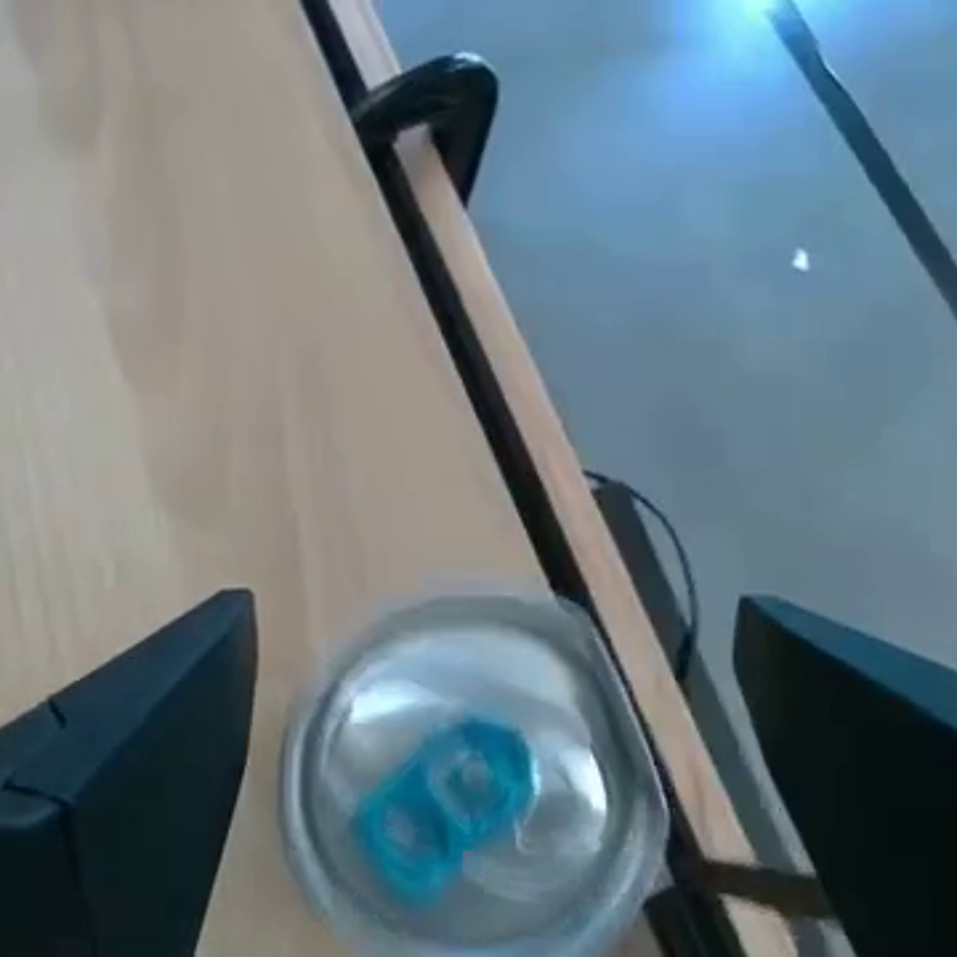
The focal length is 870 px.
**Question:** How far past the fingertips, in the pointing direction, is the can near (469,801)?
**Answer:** approx. 8.6 cm

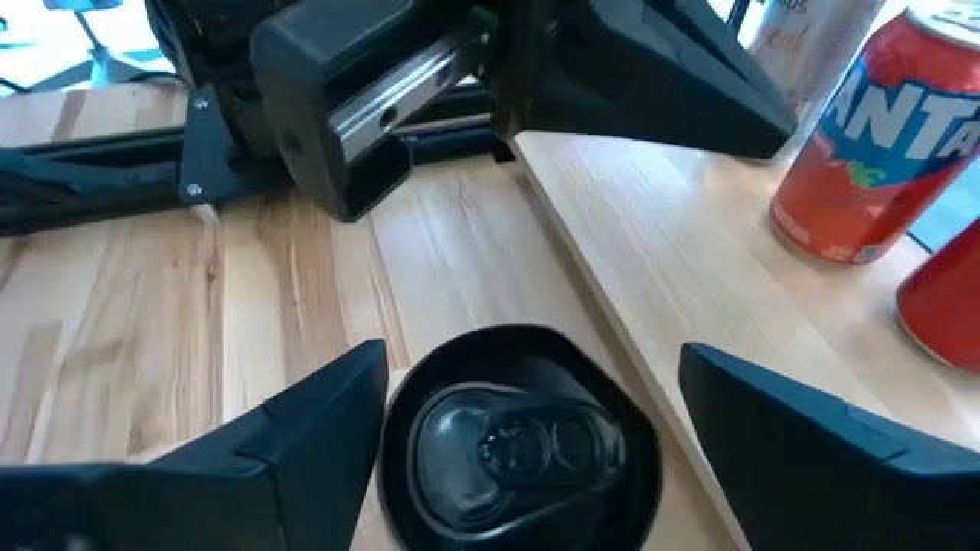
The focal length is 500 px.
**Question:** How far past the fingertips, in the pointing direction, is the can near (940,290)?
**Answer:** approx. 11.4 cm

